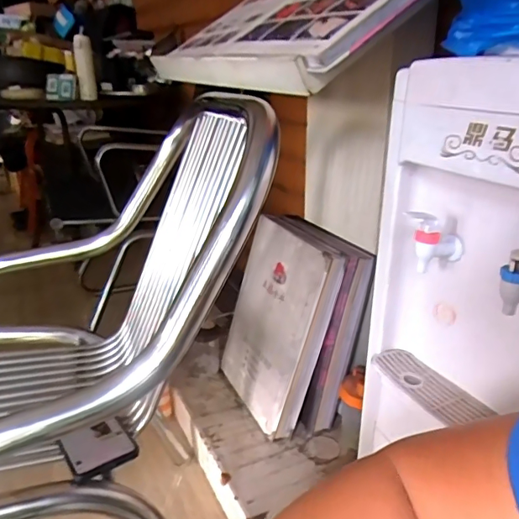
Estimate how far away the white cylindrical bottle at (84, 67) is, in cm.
167.8
